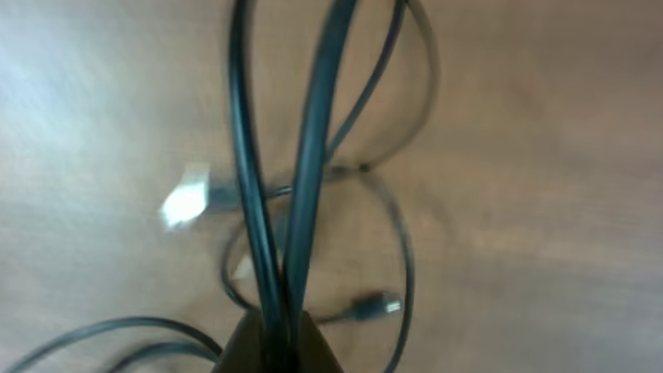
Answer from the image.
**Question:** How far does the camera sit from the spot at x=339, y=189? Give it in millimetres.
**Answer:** 258 mm.

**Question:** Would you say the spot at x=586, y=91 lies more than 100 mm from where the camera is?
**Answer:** Yep.

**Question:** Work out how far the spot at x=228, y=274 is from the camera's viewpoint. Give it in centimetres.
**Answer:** 25.5 cm.

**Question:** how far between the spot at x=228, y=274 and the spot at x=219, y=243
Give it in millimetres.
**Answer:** 16 mm.

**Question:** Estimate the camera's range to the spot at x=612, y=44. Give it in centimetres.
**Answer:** 26.1 cm.

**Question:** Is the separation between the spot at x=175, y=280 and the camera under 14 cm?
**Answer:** Nope.

